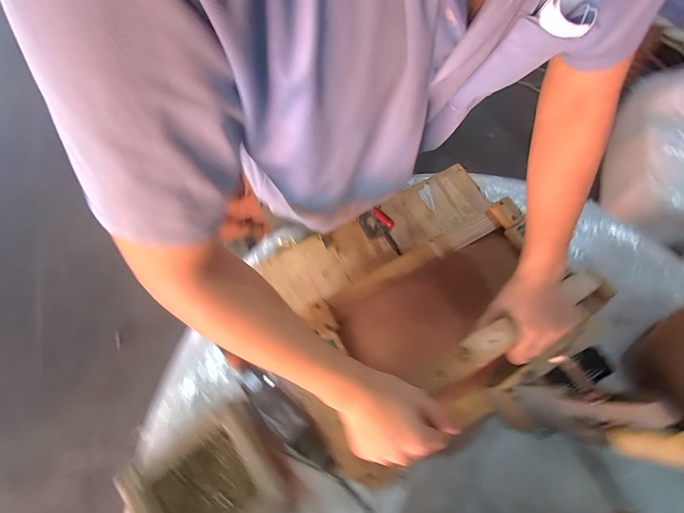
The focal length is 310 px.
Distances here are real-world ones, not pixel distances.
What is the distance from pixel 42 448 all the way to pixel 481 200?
172.6cm

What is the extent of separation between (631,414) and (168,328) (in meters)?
1.605

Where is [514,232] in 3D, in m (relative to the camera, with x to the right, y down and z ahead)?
(0.331, -0.045, 0.586)

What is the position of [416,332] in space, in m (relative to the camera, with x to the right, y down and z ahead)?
(0.129, 0.132, 0.531)

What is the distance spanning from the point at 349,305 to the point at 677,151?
1928 millimetres

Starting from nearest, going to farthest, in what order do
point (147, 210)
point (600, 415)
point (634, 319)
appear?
point (147, 210)
point (600, 415)
point (634, 319)

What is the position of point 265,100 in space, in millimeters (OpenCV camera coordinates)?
(-48, -98, 192)

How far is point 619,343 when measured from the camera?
583mm

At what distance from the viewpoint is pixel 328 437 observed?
475 millimetres

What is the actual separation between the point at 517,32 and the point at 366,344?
42.6cm

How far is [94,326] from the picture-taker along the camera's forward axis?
139.5 centimetres

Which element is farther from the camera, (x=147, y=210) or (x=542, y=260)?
(x=542, y=260)

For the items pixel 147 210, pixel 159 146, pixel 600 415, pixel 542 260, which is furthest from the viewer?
pixel 542 260

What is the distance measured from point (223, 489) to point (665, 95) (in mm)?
2523

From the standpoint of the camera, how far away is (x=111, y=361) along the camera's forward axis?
1341 mm

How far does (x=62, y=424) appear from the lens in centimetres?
120.0

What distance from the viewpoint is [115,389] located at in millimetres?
1298

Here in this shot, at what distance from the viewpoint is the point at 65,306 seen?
4.571 feet

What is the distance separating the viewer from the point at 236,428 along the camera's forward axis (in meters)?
0.452

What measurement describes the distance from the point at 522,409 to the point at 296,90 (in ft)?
1.580

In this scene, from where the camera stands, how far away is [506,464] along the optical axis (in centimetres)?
51.0

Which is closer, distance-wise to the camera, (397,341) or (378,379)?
(378,379)

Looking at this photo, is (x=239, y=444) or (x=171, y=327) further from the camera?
(x=171, y=327)
